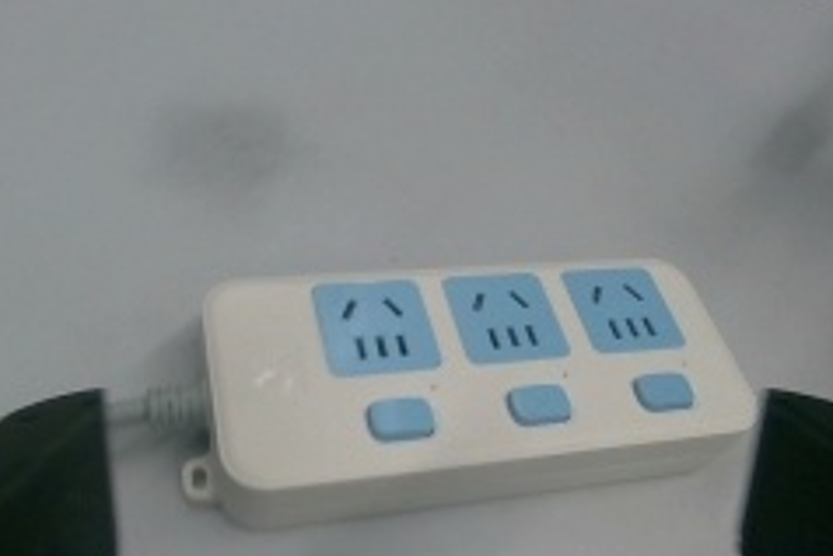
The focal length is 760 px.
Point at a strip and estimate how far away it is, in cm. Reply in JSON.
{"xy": [470, 389], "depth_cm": 22.1}
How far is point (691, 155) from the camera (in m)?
0.35
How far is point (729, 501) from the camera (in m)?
0.25
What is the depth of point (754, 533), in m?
0.09
